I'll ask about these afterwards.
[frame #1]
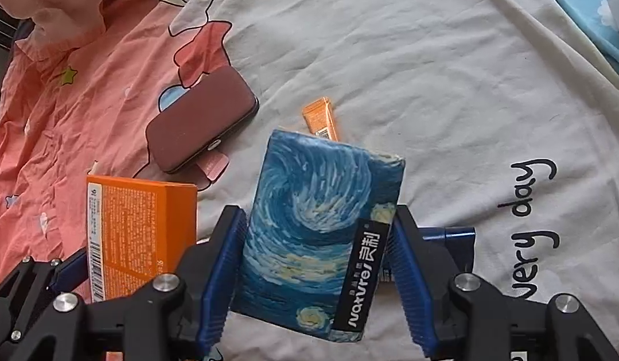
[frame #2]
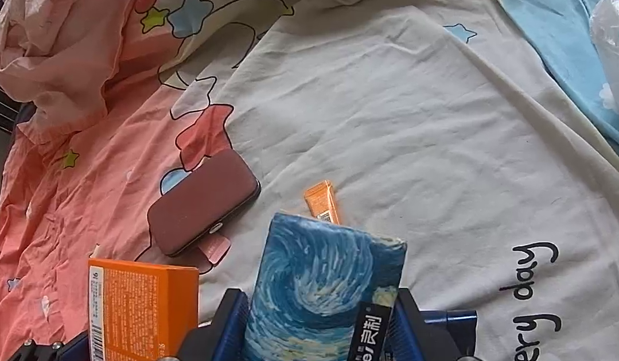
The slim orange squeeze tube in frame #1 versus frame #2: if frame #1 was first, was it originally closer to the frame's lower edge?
no
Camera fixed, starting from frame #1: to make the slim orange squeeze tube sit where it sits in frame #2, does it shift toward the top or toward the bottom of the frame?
toward the bottom
